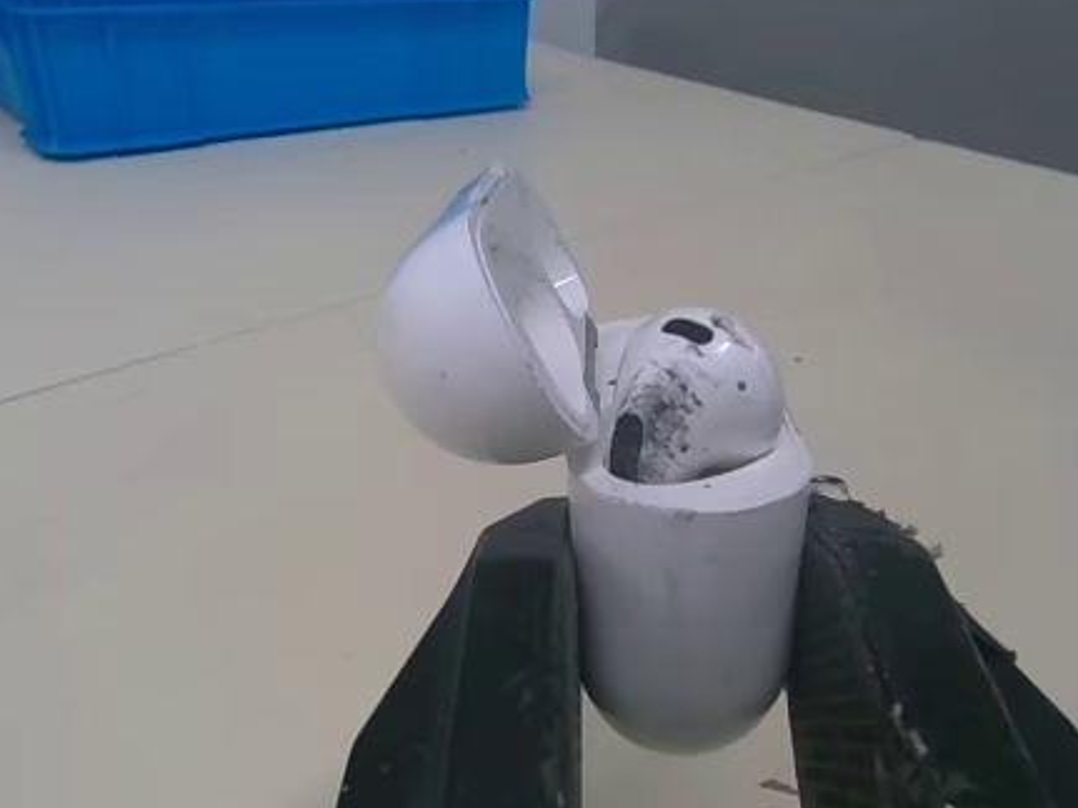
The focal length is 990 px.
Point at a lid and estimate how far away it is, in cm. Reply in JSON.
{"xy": [488, 341], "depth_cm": 7.2}
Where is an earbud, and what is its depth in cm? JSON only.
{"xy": [701, 409], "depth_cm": 7.5}
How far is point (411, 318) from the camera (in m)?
0.07
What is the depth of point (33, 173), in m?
0.45
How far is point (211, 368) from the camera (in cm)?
30.4
